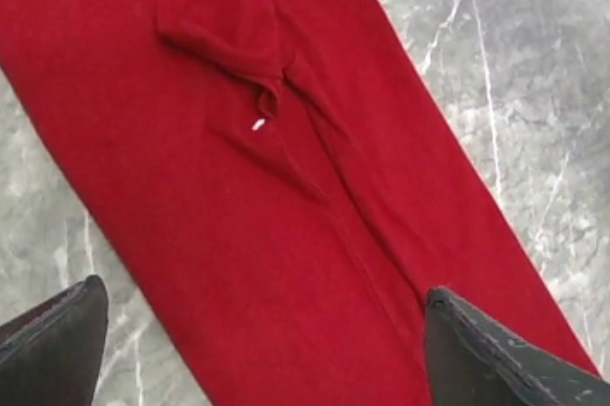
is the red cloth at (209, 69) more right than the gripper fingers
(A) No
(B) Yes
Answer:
A
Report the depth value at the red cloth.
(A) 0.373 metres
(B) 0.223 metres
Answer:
A
